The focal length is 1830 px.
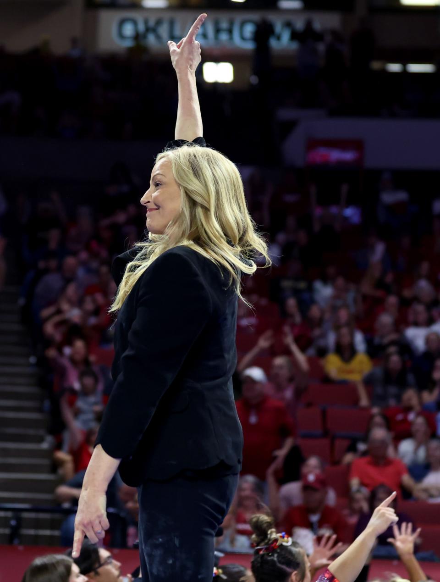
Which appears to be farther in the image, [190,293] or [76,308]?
[76,308]

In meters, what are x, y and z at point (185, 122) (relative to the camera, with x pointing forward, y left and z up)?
(5.15, 0.10, 0.47)

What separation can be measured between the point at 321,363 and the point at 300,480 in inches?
175

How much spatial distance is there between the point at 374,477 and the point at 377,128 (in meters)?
15.0

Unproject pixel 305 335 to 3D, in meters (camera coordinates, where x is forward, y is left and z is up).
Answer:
(17.00, -0.79, -0.41)

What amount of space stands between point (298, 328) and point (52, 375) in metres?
2.80

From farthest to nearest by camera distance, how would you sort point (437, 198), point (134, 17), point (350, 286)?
point (134, 17)
point (437, 198)
point (350, 286)

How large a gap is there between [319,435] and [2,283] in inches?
268

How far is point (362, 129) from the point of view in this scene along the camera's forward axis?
2669cm

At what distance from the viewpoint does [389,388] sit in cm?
1555

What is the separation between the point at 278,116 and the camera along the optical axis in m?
27.6

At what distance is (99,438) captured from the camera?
3.84 meters

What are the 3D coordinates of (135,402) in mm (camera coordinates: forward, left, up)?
(3828, 177, -234)

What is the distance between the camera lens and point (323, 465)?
503 inches

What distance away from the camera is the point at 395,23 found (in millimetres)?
34750

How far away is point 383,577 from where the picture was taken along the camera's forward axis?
8.71 meters

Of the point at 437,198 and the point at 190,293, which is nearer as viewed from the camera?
the point at 190,293

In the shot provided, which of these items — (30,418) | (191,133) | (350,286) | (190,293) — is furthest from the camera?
(350,286)

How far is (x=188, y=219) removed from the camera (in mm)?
4152

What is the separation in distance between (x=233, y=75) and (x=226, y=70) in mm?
322

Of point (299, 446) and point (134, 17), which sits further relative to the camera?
point (134, 17)

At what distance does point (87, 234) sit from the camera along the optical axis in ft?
67.8

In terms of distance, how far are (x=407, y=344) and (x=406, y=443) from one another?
3.10 meters
